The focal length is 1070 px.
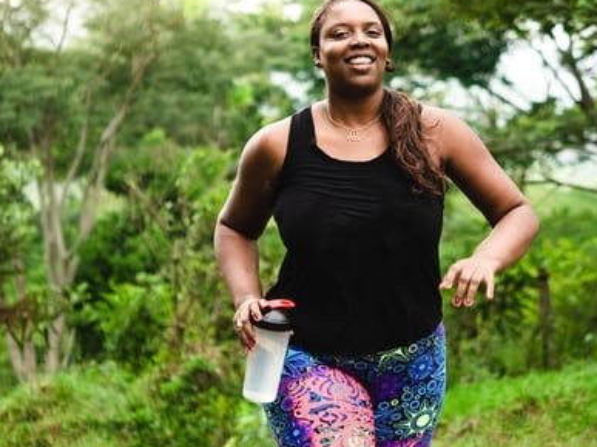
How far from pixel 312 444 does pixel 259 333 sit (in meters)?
0.29

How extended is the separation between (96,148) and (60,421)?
534 inches

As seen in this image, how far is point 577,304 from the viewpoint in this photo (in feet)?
30.1

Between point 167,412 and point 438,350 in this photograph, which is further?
point 167,412

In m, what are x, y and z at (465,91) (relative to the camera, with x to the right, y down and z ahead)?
(2.94, -2.33, 18.77)

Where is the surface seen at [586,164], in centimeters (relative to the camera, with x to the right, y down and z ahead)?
(435, -89, 1600)

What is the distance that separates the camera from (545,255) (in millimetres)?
9477

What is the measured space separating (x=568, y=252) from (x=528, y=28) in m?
2.41

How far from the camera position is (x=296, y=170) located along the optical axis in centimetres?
266

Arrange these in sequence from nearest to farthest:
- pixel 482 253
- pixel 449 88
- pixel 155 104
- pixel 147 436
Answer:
pixel 482 253
pixel 147 436
pixel 449 88
pixel 155 104

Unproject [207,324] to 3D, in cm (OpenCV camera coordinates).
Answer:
(-62, 69, 737)

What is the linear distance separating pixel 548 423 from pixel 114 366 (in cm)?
391

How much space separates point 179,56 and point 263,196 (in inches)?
731

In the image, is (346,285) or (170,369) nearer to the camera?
(346,285)

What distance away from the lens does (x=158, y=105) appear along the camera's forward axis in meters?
21.8

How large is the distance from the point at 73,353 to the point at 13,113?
4243 mm

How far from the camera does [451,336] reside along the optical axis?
8987 millimetres

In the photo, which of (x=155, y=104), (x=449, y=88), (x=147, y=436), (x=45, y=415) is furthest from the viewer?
(x=155, y=104)

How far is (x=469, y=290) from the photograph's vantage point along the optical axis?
2.41 m

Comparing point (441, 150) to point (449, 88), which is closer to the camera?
point (441, 150)

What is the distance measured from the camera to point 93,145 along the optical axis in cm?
2185

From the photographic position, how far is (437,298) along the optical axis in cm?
274

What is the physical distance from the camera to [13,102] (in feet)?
60.7
